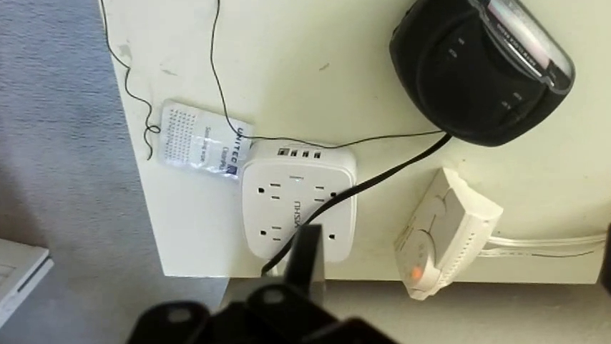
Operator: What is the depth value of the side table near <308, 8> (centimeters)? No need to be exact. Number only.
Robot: 42
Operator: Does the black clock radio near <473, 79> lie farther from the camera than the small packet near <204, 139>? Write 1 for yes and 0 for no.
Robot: 0
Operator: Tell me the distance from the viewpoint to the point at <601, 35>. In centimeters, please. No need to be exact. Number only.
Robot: 39
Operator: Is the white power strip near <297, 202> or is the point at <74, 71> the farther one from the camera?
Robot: point at <74, 71>
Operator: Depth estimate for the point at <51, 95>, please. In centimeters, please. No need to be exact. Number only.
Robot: 128
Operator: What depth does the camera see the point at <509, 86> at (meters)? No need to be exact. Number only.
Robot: 0.38
